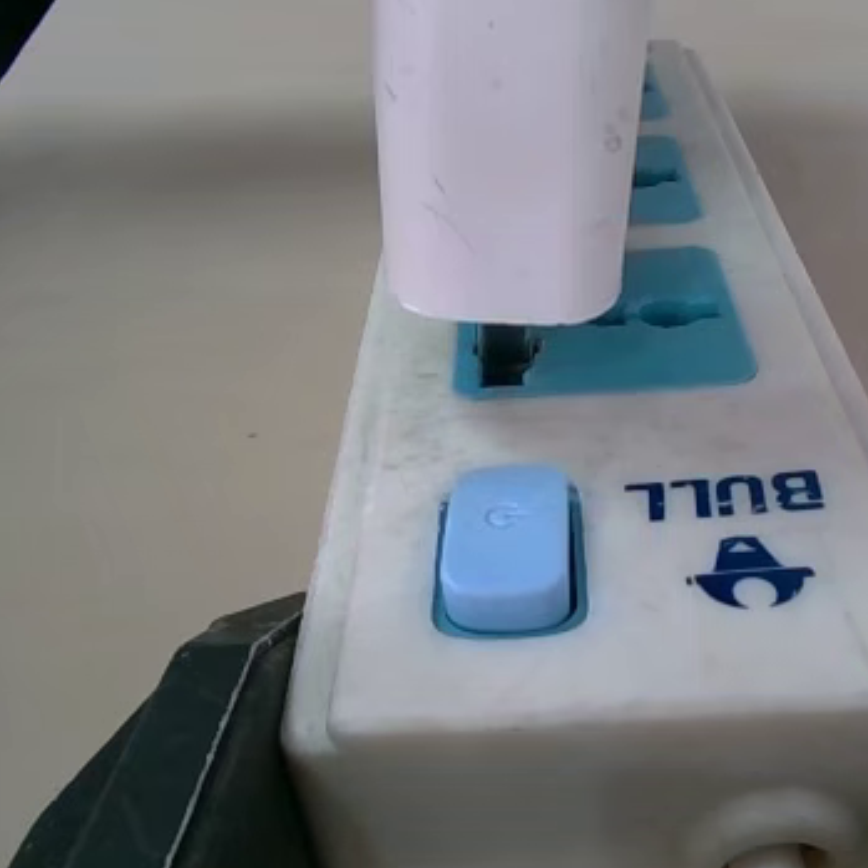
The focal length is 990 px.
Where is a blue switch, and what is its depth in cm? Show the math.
Pixel: (503, 568)
Edge pixels: (441, 549), (570, 549)
Span in the image = 570 - 441 = 129 px
Actual span ≈ 1.0 cm
Distance from the camera = focal length × actual span / span in the image = 990 × 1.0 / 129 = 7.7 cm
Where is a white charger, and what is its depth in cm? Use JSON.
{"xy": [620, 662], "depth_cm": 7.4}
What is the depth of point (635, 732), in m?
0.071
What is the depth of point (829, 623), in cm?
7.5
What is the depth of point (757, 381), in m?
0.099
